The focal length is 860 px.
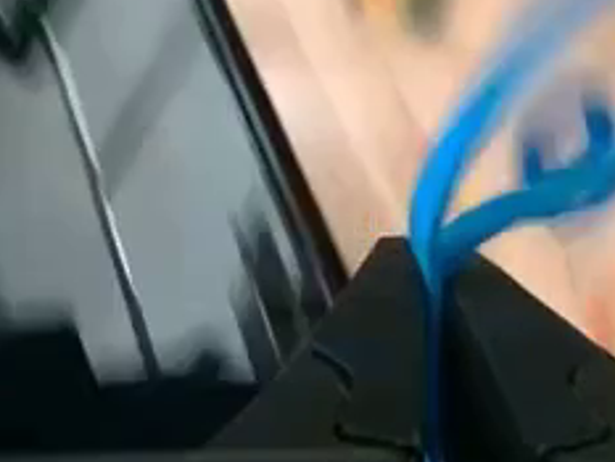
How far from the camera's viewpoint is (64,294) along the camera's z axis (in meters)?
2.860

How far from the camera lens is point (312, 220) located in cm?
51.1

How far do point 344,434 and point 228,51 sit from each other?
1.751ft

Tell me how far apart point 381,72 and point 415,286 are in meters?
0.380

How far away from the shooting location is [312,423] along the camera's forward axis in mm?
64

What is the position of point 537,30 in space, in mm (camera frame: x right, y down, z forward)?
(104, -90, 375)

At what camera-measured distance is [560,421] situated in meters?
0.064

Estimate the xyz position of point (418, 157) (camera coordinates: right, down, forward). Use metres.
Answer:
(0.057, -0.038, 0.438)

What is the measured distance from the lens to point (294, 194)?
52.3 cm

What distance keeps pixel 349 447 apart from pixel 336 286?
0.432 m

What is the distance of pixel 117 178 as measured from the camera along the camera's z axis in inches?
98.70

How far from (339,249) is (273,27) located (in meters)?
0.153

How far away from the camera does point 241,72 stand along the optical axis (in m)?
0.563

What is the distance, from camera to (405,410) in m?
0.067

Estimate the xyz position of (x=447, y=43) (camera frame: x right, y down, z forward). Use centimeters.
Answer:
(7.0, -9.4, 41.9)

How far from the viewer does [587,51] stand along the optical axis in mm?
355

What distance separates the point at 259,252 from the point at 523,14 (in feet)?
0.682

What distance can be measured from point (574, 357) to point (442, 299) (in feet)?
0.060
